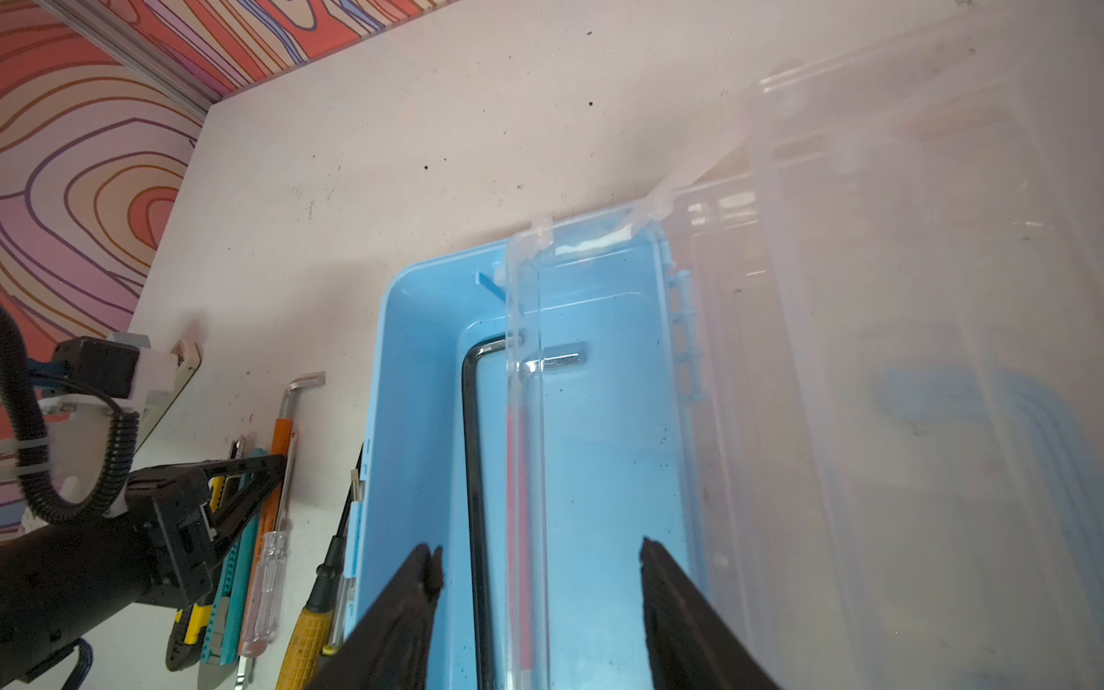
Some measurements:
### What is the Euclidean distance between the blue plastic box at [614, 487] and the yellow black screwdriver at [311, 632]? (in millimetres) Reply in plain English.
Between the blue plastic box at [614, 487] and the yellow black screwdriver at [311, 632], the distance is 215 mm.

